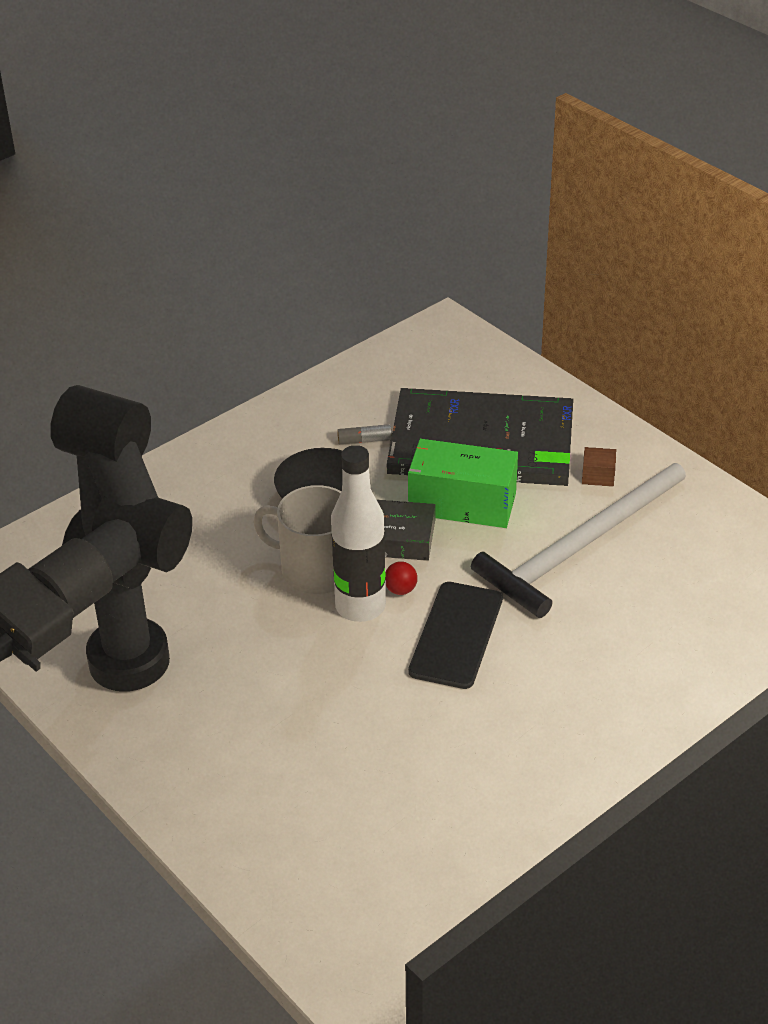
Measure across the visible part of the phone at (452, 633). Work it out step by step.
Real span ≈ 7.6 cm
Opposite edges: (425, 624), (486, 645)
Span in the image = √((486 − 425)² + (645 − 624)²) = 65 px
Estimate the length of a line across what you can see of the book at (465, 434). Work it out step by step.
Real span ≈ 23.1 cm
Opposite edges: (393, 430), (570, 442)
Span in the image = √((570 − 393)² + (442 − 430)²) = 177 px
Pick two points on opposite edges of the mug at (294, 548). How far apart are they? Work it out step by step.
Real span ≈ 11.6 cm
Opposite edges: (292, 586), (298, 489)
Span in the image = √((298 − 292)² + (586 − 489)²) = 97 px
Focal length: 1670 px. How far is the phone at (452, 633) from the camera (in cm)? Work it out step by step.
Depth = focal length × real span ÷ span in the image = 1670 × 7.6 ÷ 65 = 195.3 cm
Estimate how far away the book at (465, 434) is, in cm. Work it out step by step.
Depth = focal length × real span ÷ span in the image = 1670 × 23.1 ÷ 177 = 217.9 cm
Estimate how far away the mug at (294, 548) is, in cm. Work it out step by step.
Depth = focal length × real span ÷ span in the image = 1670 × 11.6 ÷ 97 = 199.7 cm
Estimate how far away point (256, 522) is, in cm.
200.9
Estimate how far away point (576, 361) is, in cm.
264.7
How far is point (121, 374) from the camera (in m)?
3.75
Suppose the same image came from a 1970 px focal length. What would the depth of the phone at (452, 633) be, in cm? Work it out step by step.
Depth = focal length × real span ÷ span in the image = 1970 × 7.6 ÷ 65 = 230.3 cm
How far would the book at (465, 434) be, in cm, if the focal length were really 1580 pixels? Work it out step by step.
Depth = focal length × real span ÷ span in the image = 1580 × 23.1 ÷ 177 = 206.2 cm
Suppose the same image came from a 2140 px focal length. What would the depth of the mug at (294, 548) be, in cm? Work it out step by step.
Depth = focal length × real span ÷ span in the image = 2140 × 11.6 ÷ 97 = 255.9 cm
